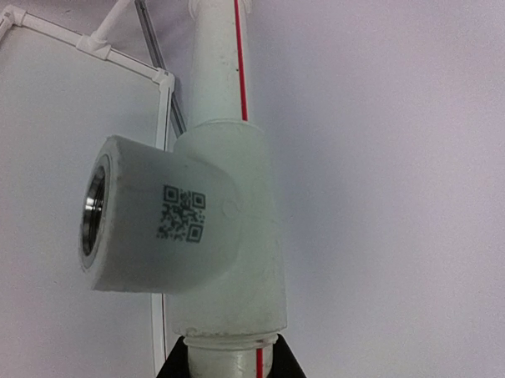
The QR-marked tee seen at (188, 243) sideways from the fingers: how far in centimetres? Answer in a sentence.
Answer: Compared with the fingertips, the QR-marked tee seen at (188, 243) sits off to the side by 1.2 centimeters left.
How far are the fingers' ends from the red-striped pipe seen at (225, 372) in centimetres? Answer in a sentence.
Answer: Measured at the fingertips, my distance to the red-striped pipe seen at (225, 372) is 2.6 centimeters.
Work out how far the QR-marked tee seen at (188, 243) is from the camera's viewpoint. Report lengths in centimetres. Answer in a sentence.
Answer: As far as I can tell, the QR-marked tee seen at (188, 243) is 6.5 centimeters from the camera.
